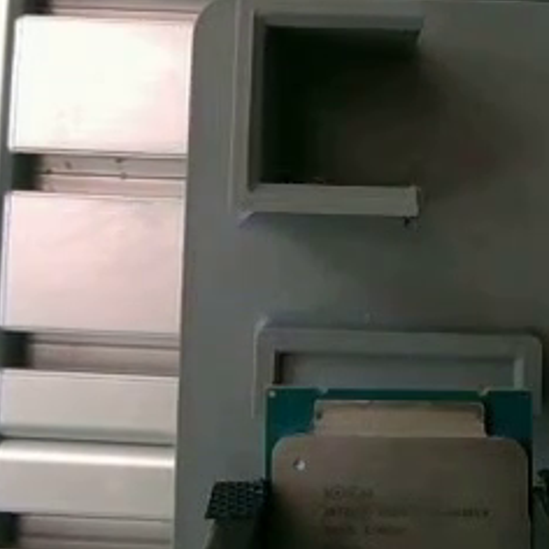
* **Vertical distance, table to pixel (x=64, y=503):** 0.0 cm
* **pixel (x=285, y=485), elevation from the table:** 5.7 cm
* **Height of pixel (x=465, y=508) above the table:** 5.7 cm
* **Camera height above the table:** 20.9 cm
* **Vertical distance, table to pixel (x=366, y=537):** 5.7 cm
